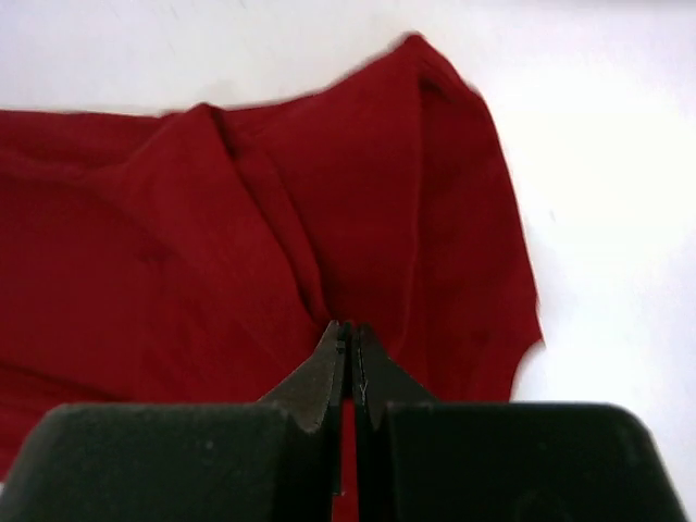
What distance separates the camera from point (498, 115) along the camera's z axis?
0.222 m

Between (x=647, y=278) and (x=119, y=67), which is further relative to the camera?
(x=119, y=67)

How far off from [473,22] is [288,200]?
13.5 cm

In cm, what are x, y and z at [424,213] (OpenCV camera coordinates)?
(4.1, -2.8, 23.6)

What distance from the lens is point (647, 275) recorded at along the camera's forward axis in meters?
0.216

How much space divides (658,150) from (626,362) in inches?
4.38

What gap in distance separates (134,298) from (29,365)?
0.091 metres

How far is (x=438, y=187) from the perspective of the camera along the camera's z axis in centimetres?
23.5

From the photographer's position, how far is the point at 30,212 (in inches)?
11.11

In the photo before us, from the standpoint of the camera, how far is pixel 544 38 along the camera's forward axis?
21.0 cm

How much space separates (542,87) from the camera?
0.702ft

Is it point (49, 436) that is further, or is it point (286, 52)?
point (286, 52)

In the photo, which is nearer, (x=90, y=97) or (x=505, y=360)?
(x=505, y=360)

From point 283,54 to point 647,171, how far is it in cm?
20.5

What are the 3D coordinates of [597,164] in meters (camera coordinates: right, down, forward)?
(0.126, -0.051, 0.214)

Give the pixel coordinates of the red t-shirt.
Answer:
(163, 250)

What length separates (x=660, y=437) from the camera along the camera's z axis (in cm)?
22.7

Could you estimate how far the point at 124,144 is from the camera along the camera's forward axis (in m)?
0.264
